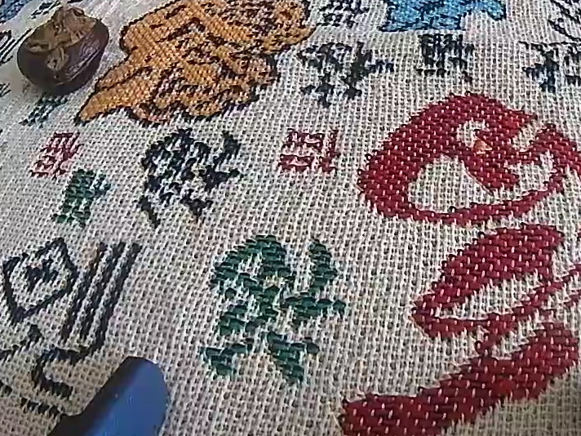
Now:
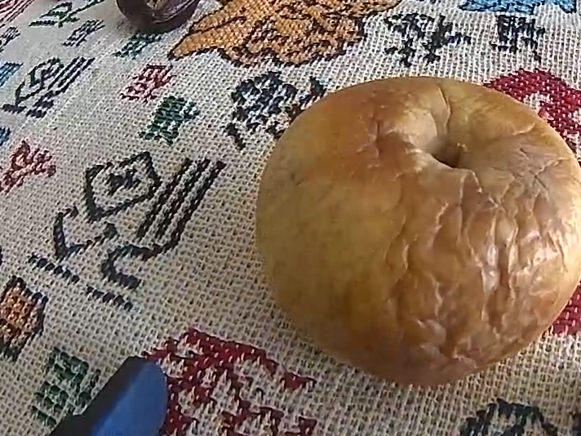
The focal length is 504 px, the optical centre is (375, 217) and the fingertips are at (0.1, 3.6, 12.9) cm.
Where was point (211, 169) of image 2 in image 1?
[127, 253]
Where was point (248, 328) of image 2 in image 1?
[188, 434]
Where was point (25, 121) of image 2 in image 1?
out of view
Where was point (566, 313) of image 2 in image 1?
[525, 375]
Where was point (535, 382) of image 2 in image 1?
out of view
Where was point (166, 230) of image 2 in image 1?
[90, 329]
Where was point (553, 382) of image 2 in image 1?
out of view
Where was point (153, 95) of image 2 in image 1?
[61, 169]
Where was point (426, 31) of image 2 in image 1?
[344, 62]
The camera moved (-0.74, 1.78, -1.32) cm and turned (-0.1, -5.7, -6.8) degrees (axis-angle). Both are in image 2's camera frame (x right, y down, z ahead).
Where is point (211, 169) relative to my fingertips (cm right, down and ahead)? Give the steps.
In image 1: (127, 253)
Lens distortion: large, but it mostly cancels out here
With the camera's turn undone = (127, 253) rotated by (0.1, 5.7, 6.8) degrees = (184, 225)
Parallax in y = 225 - 169 = 56 px
Pixels from centre = 225 - 217 = 8 px
Depth = (focal length * move down - pixels from centre * move ahead) / parallax = (504 * 1.78 - 8 * (-1.32)) / 56 = (897.12 - (-10.56)) / 56 = 907.68 / 56 = 16.2 cm
Right of the camera ≈ -5.5 cm
Down from the camera ≈ -1.6 cm
From the fingertips = (right, down, depth) - fingertips = (-5.5, -1.6, 16.2) - (0.1, 3.6, 12.9) = (-5.6, -5.2, 3.3) cm
Between the fingers? no
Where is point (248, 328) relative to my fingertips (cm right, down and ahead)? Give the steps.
In image 1: (188, 434)
Lens distortion: too large to triangulate
Depth by eye ≈ 12.1 cm
Right of the camera ≈ -3.2 cm
Down from the camera ≈ 2.8 cm
From the fingertips = (right, down, depth) - fingertips = (-3.2, 2.8, 12.1) - (0.1, 3.6, 12.9) = (-3.3, -0.8, -0.8) cm
Between the fingers? maybe
